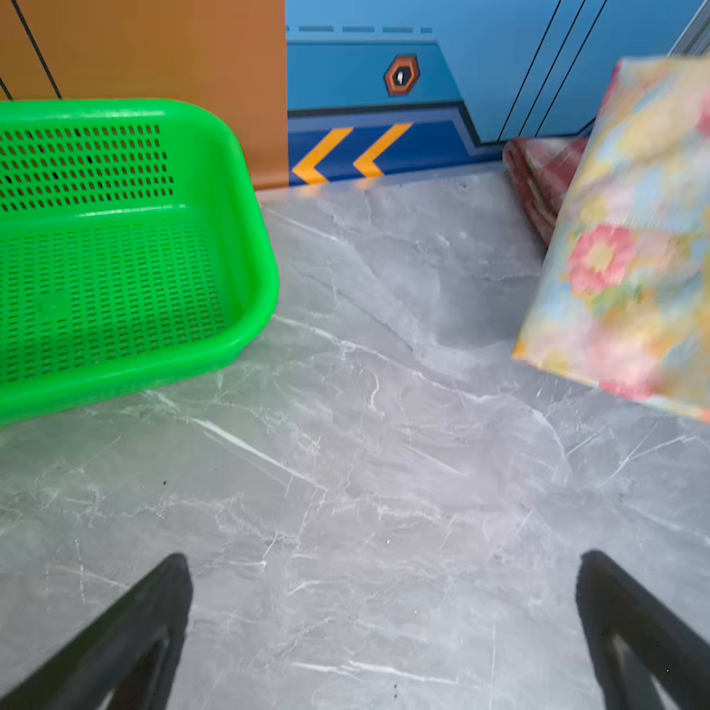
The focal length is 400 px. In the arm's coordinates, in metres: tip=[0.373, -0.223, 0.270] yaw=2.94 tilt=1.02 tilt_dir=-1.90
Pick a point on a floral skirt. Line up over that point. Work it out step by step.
Floral skirt: pixel (707, 247)
Spot straight below the gripper: (317, 597)
Error right in the picture ≈ 0.215 m
Error up in the picture ≈ 0.173 m
Picture right, in the arm's axes = (cos(yaw), sin(yaw)) = (cos(2.94), sin(2.94)) = (-0.980, 0.200)
Picture up, in the arm's axes = (-sin(yaw), cos(yaw)) = (-0.200, -0.980)
Move = error right × picture right + error up × picture up = 0.215 × (-0.980, 0.200) + 0.173 × (-0.200, -0.980) = (-0.245, -0.127) m
Goal = tip + move = (0.373, -0.223) + (-0.245, -0.127) = (0.128, -0.350) m
Distance to move = √((-0.245)² + (-0.127)²) = 0.276 m
Already lined up (within 0.02 m)? 0.276 ≥ 0.02, so no
